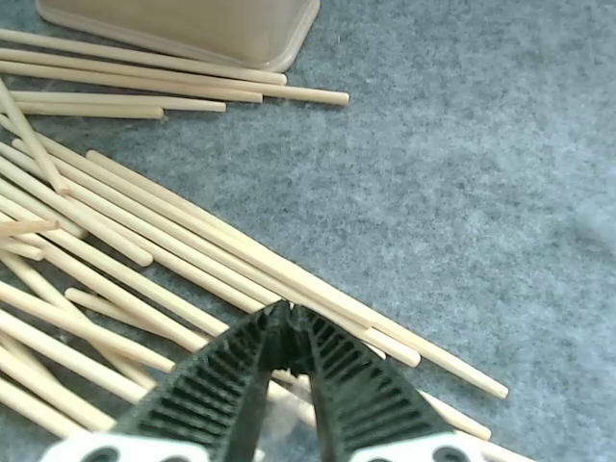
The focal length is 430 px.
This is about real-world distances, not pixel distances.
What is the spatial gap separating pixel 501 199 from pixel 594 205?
40mm

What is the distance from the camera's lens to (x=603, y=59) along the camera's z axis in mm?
224

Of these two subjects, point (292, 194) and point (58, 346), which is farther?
point (292, 194)

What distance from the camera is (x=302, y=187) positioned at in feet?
0.62

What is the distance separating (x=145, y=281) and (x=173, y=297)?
13mm

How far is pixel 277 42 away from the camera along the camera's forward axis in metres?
0.21

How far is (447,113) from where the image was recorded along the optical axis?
0.21 metres

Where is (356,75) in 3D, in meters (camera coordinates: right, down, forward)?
(0.019, -0.077, 0.216)

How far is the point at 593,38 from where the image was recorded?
23.1 centimetres

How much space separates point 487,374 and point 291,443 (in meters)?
0.07

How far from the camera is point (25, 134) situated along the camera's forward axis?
185 mm

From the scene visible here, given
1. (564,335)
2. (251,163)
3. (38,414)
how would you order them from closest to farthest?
(38,414)
(564,335)
(251,163)

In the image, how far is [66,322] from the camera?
15.6cm

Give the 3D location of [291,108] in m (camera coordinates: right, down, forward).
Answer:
(-0.013, -0.058, 0.206)

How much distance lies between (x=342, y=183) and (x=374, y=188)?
0.01 m

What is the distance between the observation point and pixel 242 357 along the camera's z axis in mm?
100

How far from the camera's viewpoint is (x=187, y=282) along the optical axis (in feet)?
0.56

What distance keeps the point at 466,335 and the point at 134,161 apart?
0.16m

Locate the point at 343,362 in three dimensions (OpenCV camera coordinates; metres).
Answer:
(0.005, 0.029, 0.097)

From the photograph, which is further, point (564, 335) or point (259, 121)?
point (259, 121)

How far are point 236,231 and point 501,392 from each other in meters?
0.11

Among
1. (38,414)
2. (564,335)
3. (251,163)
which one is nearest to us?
(38,414)
